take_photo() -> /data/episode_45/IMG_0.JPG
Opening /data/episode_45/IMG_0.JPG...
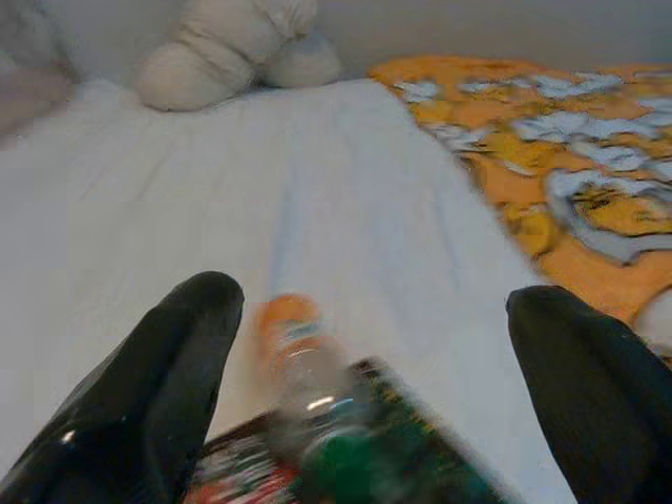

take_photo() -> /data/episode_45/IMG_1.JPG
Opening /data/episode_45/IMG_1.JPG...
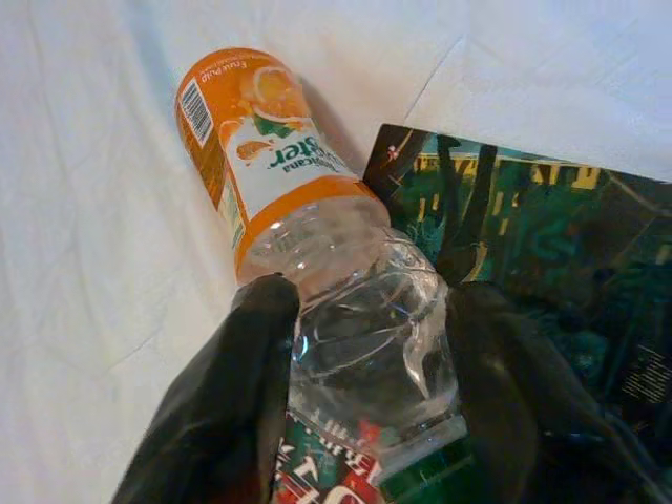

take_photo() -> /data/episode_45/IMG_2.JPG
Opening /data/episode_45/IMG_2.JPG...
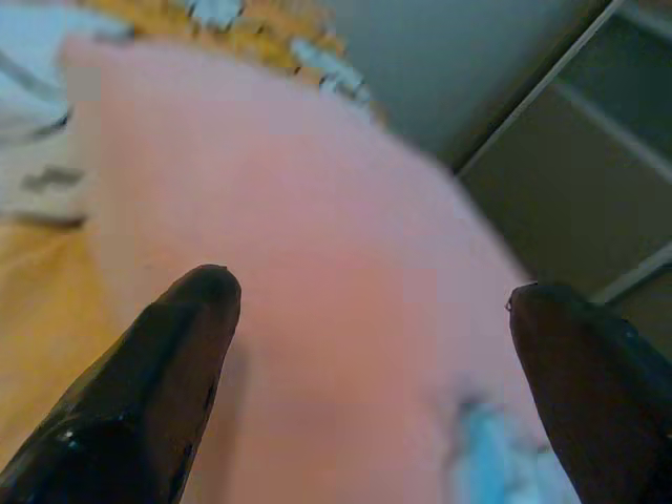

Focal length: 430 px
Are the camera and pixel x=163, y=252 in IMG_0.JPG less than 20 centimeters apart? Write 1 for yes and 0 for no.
0
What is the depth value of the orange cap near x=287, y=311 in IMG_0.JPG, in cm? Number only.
34.3
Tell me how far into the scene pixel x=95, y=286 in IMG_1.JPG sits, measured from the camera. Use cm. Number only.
26.8
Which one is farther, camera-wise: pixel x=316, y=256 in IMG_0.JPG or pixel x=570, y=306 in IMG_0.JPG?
pixel x=316, y=256 in IMG_0.JPG
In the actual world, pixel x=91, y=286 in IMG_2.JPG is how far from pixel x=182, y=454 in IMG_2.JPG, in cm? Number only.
16.6
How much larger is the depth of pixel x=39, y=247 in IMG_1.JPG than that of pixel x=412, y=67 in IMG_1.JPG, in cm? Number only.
14.0
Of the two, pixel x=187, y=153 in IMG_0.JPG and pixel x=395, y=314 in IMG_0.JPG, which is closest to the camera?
pixel x=395, y=314 in IMG_0.JPG
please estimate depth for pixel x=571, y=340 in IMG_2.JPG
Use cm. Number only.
7.9
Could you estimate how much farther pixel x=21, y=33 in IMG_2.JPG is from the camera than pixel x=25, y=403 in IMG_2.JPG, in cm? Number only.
15.7
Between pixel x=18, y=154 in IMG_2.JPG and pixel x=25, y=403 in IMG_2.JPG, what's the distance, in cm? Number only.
15.7
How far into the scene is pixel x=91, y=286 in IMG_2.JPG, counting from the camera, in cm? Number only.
20.6
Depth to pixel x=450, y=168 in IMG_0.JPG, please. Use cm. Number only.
63.4
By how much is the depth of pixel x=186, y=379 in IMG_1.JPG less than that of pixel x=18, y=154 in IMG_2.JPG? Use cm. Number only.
18.0
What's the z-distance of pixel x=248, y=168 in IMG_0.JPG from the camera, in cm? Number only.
64.2
